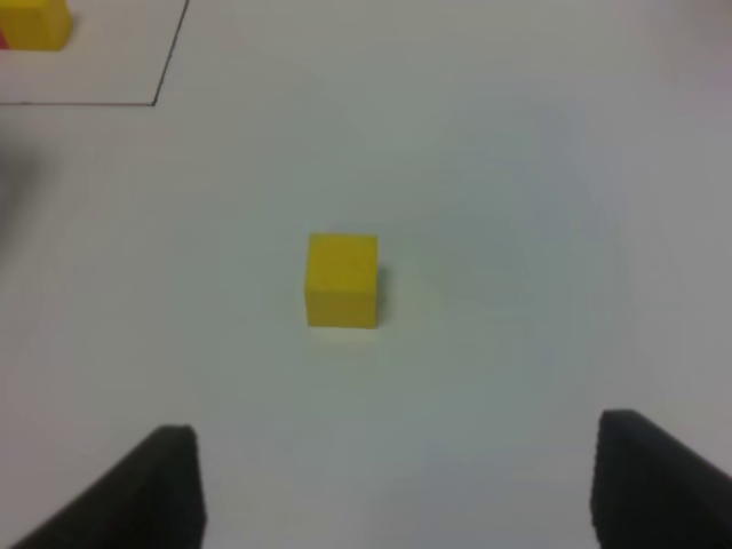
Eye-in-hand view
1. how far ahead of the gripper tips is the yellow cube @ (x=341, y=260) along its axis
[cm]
Estimated 26.5 centimeters.
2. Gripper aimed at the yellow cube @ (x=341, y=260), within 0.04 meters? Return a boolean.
False
